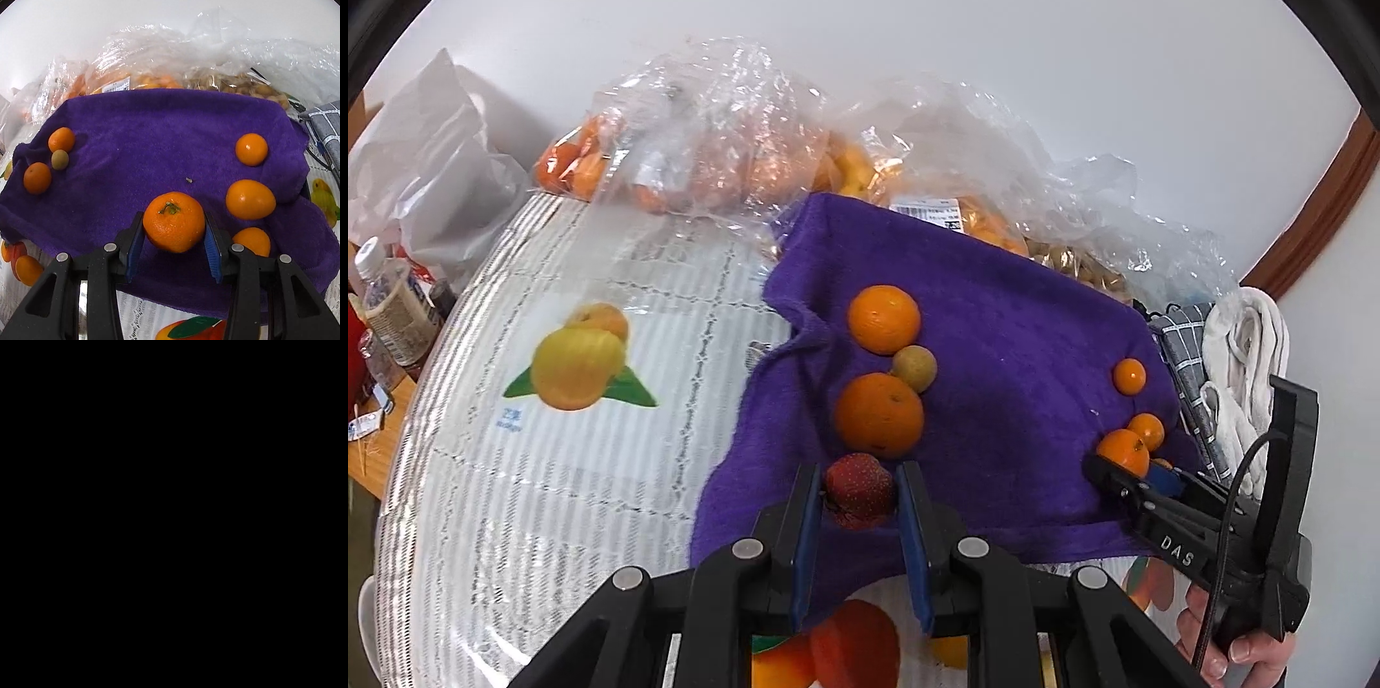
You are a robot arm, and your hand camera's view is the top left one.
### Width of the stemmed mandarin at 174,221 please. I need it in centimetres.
3.9

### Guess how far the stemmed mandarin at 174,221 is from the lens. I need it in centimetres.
9.3

